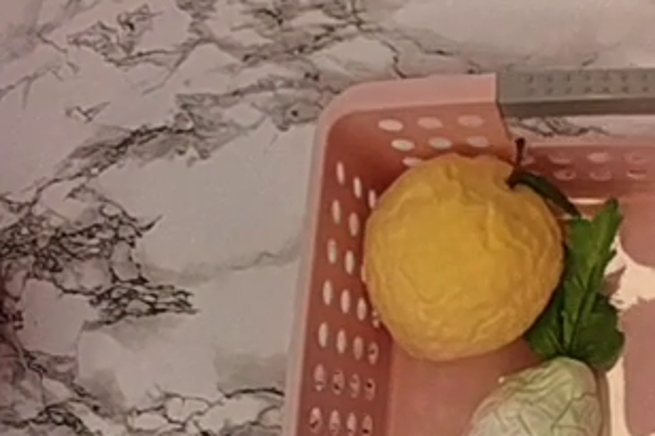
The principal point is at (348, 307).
where is the green leaf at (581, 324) relative to the camera? answer as x, y, z in mm, using x forward, y left, z up.
=> (261, -86, -7)
